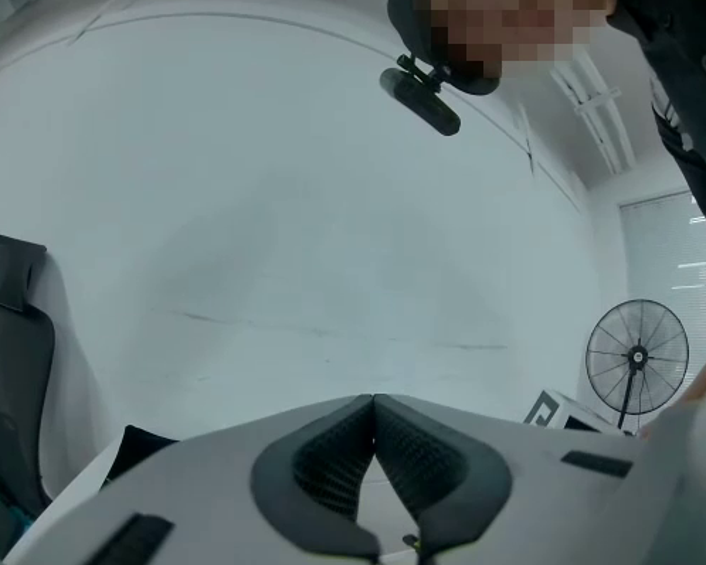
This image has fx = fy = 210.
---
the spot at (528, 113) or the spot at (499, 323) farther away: spot at (528, 113)
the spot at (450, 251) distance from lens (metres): 0.627
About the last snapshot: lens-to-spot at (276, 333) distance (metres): 0.455
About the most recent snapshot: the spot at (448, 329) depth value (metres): 0.613
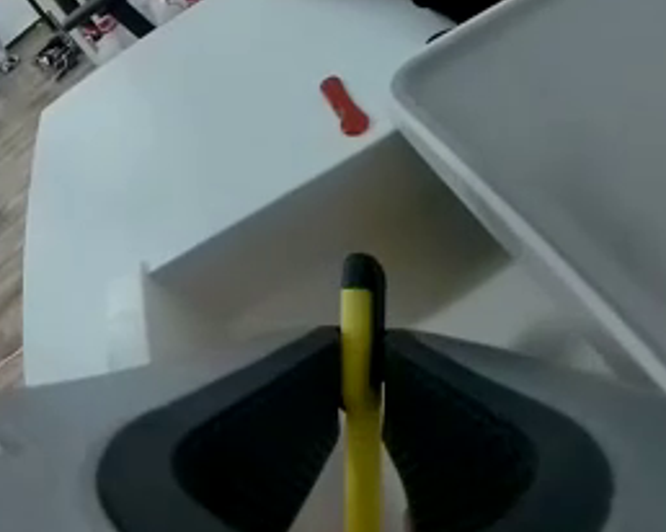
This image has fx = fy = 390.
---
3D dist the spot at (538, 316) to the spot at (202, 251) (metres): 0.152
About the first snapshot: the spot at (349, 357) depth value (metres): 0.506
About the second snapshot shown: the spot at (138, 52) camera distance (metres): 0.405
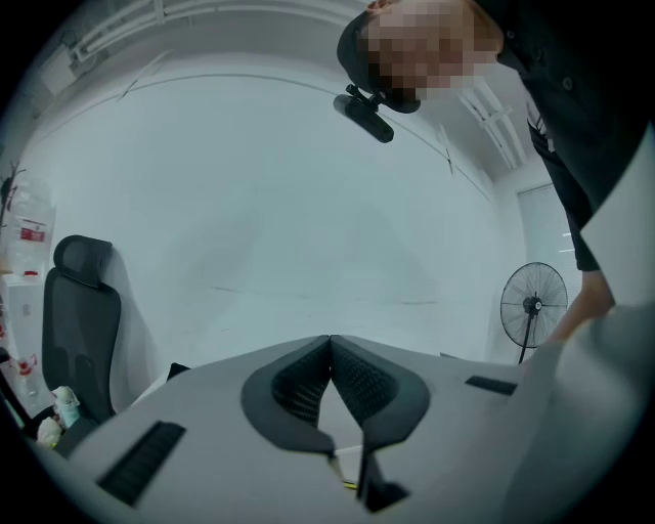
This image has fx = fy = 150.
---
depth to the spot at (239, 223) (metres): 0.452
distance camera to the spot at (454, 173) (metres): 0.917
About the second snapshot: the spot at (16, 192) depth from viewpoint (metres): 2.274
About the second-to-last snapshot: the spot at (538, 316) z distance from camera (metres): 0.177
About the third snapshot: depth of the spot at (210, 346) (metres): 0.390
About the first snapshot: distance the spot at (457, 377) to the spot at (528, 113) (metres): 1.797
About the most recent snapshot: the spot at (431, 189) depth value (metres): 0.776
